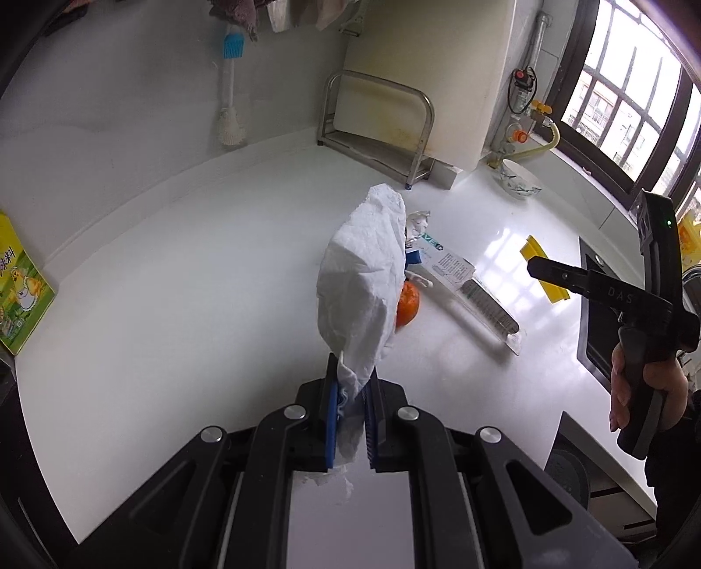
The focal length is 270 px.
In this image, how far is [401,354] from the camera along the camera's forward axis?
0.244 meters

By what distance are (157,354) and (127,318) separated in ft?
0.210

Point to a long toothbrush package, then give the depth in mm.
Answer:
[473,293], 279 mm

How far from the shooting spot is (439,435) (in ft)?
0.209

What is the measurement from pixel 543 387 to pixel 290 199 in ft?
1.352

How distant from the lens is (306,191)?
1.224ft

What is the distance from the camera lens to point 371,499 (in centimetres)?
16.3

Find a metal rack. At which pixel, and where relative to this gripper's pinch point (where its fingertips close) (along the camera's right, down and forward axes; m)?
(377,127), offset (0.044, -0.318, 0.261)

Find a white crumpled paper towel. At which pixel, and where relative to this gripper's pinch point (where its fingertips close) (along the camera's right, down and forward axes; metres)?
(366, 271), offset (0.006, -0.043, -0.034)

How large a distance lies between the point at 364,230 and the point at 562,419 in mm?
320

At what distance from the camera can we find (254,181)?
0.372 meters

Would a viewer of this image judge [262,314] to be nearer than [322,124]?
Yes

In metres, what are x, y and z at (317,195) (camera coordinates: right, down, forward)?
(-0.049, -0.142, 0.370)

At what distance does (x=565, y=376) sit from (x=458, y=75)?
0.438 meters

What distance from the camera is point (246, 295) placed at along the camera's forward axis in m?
0.253

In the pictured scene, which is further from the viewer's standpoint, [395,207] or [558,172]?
[558,172]

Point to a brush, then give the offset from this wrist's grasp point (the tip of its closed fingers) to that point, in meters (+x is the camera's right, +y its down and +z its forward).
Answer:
(228, 100), offset (-0.176, -0.312, 0.151)

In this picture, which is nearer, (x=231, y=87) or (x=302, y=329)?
(x=302, y=329)

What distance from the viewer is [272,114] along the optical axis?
362 millimetres

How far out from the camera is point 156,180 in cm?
27.8

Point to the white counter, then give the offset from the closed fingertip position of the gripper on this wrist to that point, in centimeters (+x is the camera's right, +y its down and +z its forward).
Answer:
(175, 306), offset (-17.7, -2.2, 9.9)

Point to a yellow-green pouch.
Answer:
[19,289]

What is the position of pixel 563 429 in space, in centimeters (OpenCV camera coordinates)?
(24.9, 15.9, 21.0)
